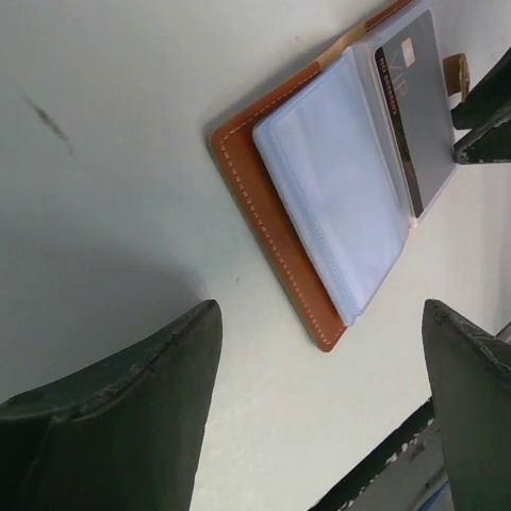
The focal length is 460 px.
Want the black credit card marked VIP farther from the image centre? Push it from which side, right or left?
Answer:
Left
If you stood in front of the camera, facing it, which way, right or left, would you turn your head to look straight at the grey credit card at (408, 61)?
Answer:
Left
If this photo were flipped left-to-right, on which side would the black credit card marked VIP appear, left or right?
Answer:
Left
